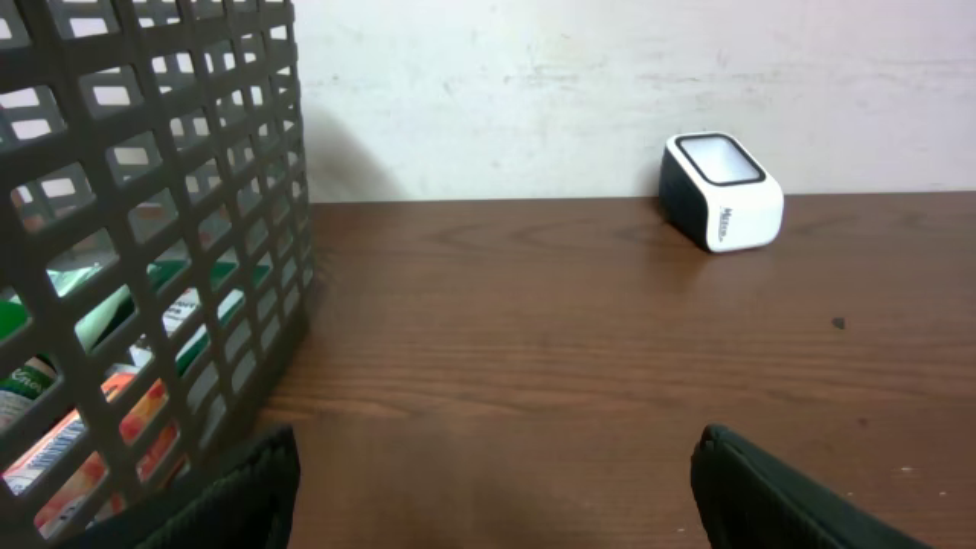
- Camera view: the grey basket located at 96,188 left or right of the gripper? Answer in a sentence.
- Relative to the gripper, the grey basket located at 96,188 is on the left.
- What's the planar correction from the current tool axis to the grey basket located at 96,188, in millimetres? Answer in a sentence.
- In the gripper's own frame, pointing the fingers straight at the grey basket located at 96,188 calls for a shift of 130 mm left and 27 mm up.
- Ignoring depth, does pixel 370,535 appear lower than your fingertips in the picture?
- Yes.
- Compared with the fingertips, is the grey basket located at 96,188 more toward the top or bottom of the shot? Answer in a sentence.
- The grey basket located at 96,188 is nearer the top of the shot than the fingertips.
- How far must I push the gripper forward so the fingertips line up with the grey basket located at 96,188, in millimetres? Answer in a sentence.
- The forward distance from the fingertips along the gripper's pointing direction to the grey basket located at 96,188 is 87 mm.
